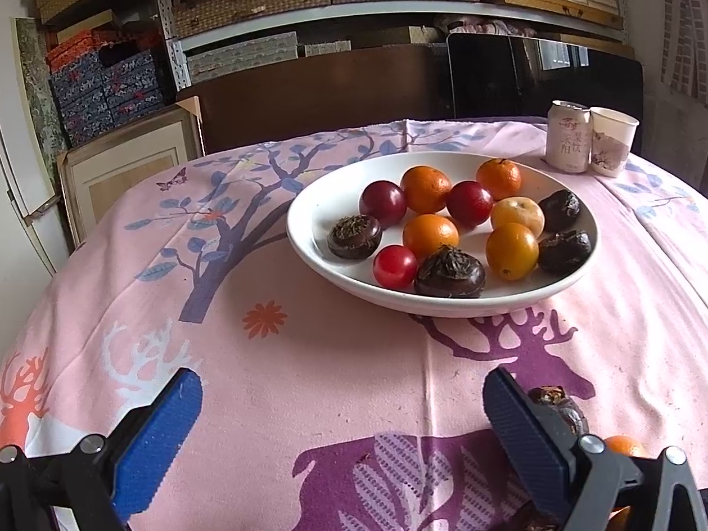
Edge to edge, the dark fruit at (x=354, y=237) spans 0.039 m.
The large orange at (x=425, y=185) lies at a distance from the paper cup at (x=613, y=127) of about 0.296 m.
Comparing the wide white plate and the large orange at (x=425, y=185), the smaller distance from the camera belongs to the large orange.
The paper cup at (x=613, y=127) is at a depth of 0.306 m.
